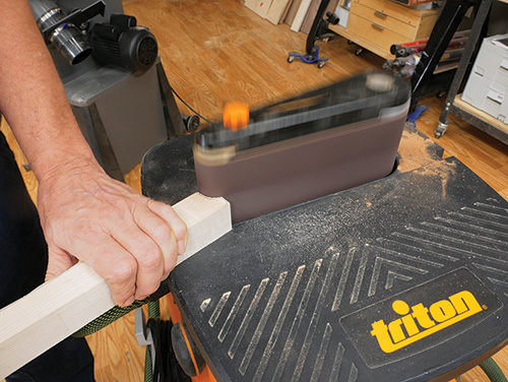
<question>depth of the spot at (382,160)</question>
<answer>87.1 cm</answer>
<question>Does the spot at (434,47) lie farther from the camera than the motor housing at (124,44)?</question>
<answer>yes</answer>
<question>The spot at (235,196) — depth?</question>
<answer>79.5 cm</answer>
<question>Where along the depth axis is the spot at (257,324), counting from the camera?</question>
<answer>70.6 cm</answer>
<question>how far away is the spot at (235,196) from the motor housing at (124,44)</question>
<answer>108.2 cm</answer>
